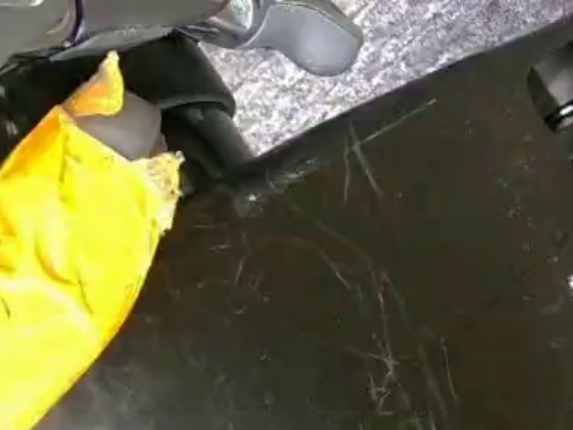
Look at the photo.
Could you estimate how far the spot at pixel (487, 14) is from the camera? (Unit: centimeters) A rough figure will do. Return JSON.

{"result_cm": 28}

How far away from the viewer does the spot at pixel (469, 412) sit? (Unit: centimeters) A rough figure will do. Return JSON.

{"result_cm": 10}

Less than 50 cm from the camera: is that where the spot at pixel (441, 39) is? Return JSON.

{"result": true}

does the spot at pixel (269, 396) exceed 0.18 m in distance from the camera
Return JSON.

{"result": false}

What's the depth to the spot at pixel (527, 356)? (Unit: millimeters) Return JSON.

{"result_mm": 101}

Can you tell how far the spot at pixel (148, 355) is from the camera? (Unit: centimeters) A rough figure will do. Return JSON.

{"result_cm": 8}

